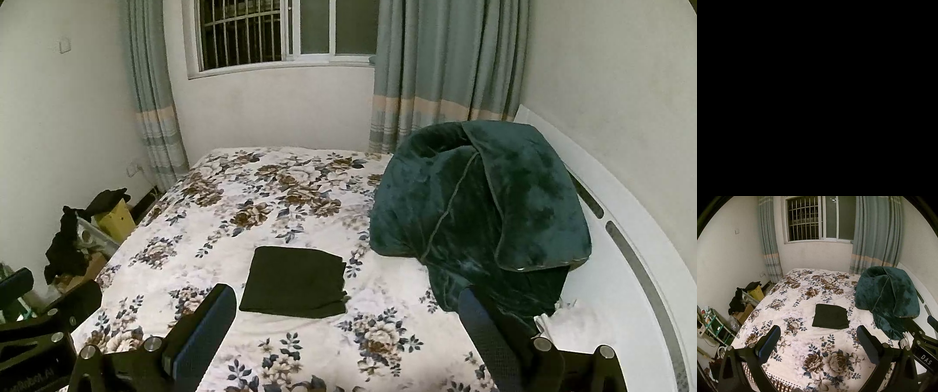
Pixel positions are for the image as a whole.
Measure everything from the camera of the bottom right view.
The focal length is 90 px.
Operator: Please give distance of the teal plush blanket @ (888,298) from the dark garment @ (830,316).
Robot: 26.0 inches
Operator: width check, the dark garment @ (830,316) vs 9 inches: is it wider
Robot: Yes
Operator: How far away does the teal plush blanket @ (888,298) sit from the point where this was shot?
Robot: 31.0 inches
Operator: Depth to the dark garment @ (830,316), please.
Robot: 34.2 inches
